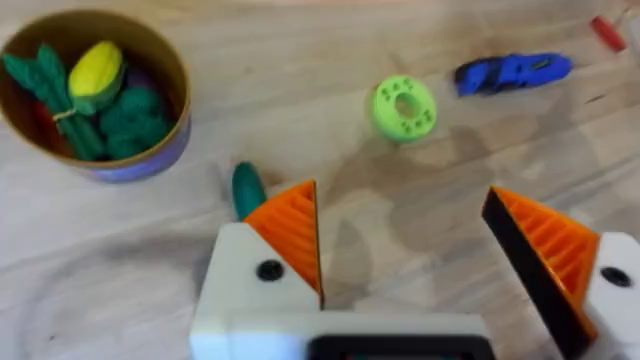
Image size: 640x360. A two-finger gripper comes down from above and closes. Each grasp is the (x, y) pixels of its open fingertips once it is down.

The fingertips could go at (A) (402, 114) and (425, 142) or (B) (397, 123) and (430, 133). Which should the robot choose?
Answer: A

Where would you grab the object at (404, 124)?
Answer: [[389, 76], [397, 108]]

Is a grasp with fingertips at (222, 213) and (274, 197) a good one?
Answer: Yes

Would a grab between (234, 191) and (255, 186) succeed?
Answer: No

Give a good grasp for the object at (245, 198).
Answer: [[220, 194], [268, 183]]

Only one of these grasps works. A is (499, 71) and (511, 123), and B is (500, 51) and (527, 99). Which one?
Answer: B

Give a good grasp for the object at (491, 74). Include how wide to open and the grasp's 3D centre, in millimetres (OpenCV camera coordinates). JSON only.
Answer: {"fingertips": [[500, 51], [513, 101]], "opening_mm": 84, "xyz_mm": [289, -164, 555]}

